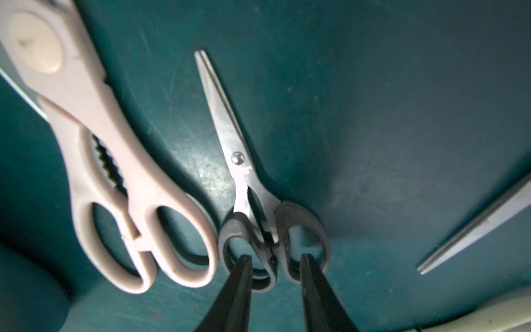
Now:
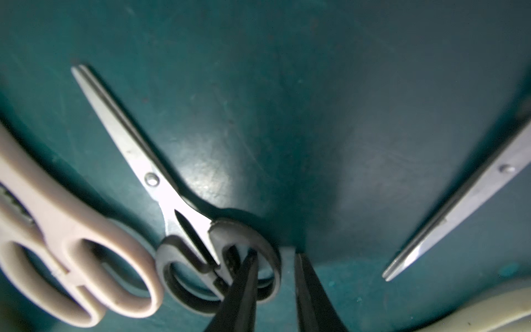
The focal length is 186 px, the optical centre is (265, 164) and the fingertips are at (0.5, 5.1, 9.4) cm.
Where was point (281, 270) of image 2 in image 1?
[329, 254]
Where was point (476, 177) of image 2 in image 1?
[520, 185]
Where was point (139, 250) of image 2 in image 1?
[207, 223]
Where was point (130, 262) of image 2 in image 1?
[201, 234]
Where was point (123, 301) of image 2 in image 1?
[179, 270]
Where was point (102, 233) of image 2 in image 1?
[181, 203]
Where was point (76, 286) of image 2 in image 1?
[140, 251]
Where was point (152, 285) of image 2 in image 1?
[213, 257]
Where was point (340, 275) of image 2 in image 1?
[379, 265]
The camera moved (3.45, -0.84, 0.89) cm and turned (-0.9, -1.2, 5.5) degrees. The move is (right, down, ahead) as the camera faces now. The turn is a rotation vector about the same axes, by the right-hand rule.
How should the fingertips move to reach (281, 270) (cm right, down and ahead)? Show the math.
In image 1: (329, 254)
Lens distortion: small
Corrected for the turn = (329, 254) rotated by (0.9, 1.2, -5.5) degrees = (341, 244)
Parallax in x = 341 - 281 = 60 px
Pixels from centre = 341 - 265 = 76 px
Depth = (focal length * move right - pixels from centre * move ahead) / parallax = (186 * 3.45 - 76 * 0.89) / 60 = (641.7 - 67.64) / 60 = 574.06 / 60 = 9.6 cm
Right of the camera ~ 0.8 cm
Down from the camera ~ 5.1 cm
From the fingertips = (right, down, depth) - fingertips = (0.8, 5.1, 9.6) - (0.5, 5.1, 9.4) = (0.3, 0.0, 0.2) cm
Would closing now pinch that exact spot? yes
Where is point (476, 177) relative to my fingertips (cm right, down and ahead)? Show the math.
In image 1: (520, 185)
Lens distortion: small
Corrected for the turn = (520, 185) rotated by (0.9, 1.2, -5.5) degrees = (532, 157)
Parallax in x = 532 - 476 = 56 px
Pixels from centre = 532 - 265 = 267 px
Depth = (focal length * move right - pixels from centre * move ahead) / parallax = (186 * 3.45 - 267 * 0.89) / 56 = (641.7 - 237.63) / 56 = 404.07 / 56 = 7.2 cm
Right of the camera = (x - centre x) * depth / focal length = (476 - 265) * 7.2 / 186 = 8.2 cm
Down from the camera = (y - centre y) * depth / focal length = (177 - 164) * 7.2 / 186 = 0.5 cm
From the fingertips = (right, down, depth) - fingertips = (8.2, 0.5, 7.2) - (0.5, 5.1, 9.4) = (7.7, -4.6, -2.2) cm
Would closing now pinch that exact spot? no
